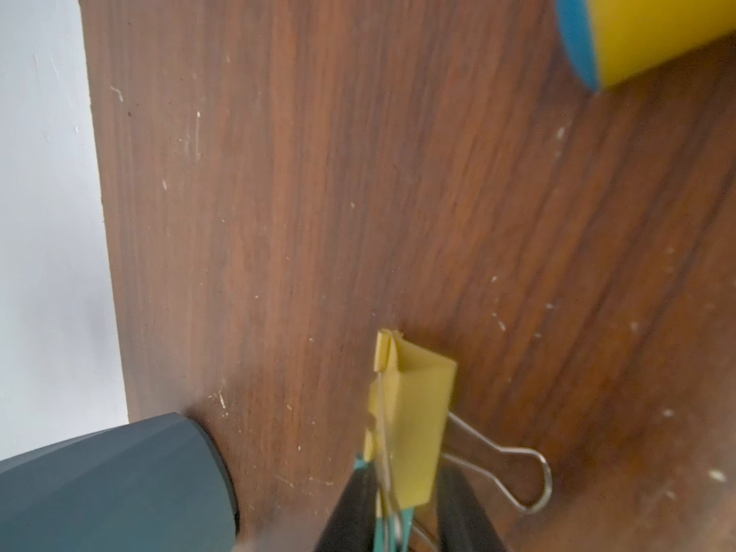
**To line up with the grey-blue plant pot at (56, 512), should the gripper head left or head right?**
left

**Moving the grey-blue plant pot at (56, 512) horizontally to reach the yellow clip at (409, 421): right or left?**
right

**Does the grey-blue plant pot at (56, 512) lie farther from the camera than the yellow clip at (409, 421), or closer to it?**
farther

**Considering only the image's vertical axis, to reach the yellow clip at (409, 421), which way does the grey-blue plant pot at (56, 512) need to move?**
up

